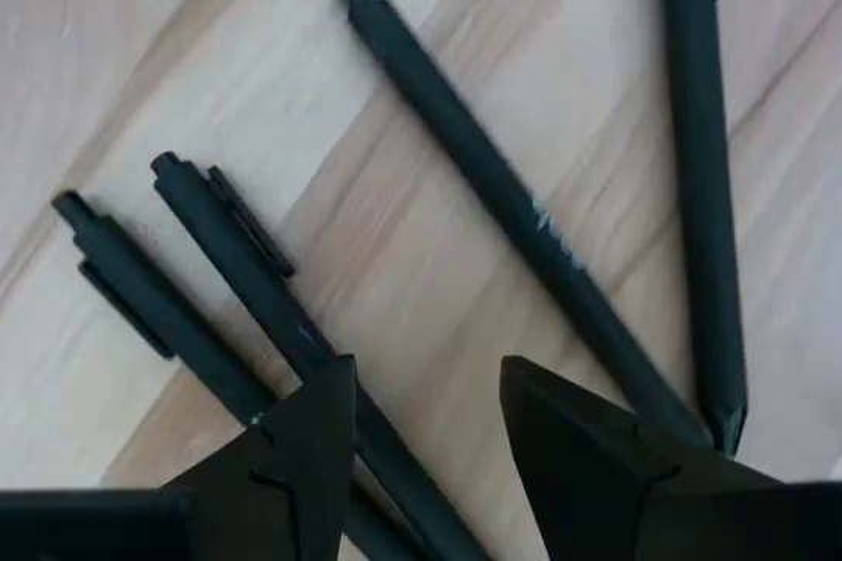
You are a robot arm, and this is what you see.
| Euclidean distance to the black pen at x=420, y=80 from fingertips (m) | 0.059 |
